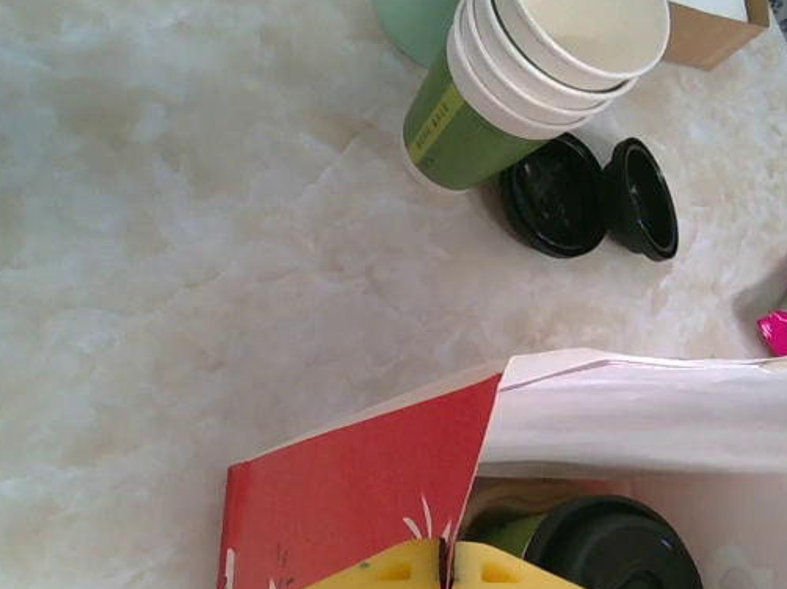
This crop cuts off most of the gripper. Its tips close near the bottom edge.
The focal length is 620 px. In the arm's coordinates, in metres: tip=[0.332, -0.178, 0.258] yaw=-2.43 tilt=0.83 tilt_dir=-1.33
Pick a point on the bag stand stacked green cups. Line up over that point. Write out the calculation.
Bag stand stacked green cups: pixel (540, 63)
Spot straight below the gripper: (341, 554)
Offset right in the image ≈ 0.089 m
Offset up in the image ≈ 0.195 m
Image right, in the arm's axes = (cos(yaw), sin(yaw)) = (cos(-2.43), sin(-2.43)) = (-0.757, -0.653)
Image up, in the arm's axes = (-sin(yaw), cos(yaw)) = (0.653, -0.757)
Move = offset right * image right + offset up * image up = 0.089 * (-0.757, -0.653) + 0.195 * (0.653, -0.757) = (0.060, -0.206) m
Goal = tip + move = (0.332, -0.178) + (0.060, -0.206) = (0.392, -0.384) m
Distance to move = sqrt(0.060^2 + (-0.206)^2) = 0.215 m
Lined up before moving (within 0.02 m)? 0.215 >= 0.02, so no
